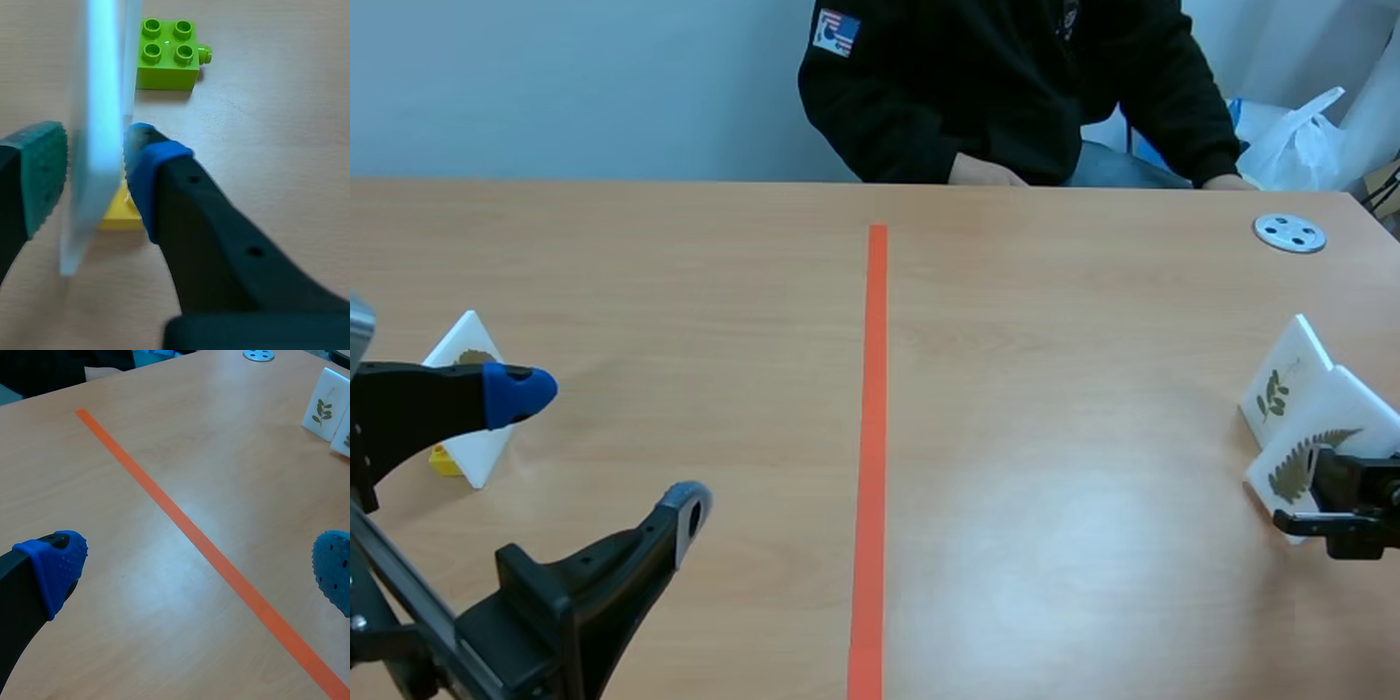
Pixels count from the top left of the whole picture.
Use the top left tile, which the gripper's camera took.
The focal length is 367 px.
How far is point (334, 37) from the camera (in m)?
0.222
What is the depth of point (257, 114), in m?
0.197
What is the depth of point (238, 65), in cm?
21.2
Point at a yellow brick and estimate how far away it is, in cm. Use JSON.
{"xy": [119, 212], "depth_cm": 15.7}
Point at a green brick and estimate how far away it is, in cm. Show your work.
Pixel: (169, 67)
Opposite edges: (172, 89), (176, 20)
Size in the image = sqrt((176 - 172)^2 + (89 - 20)^2) = 69 px
Physical size: about 3.6 cm
Depth = focal length * physical size / size in the image = 367 * 3.6 / 69 = 19.1 cm
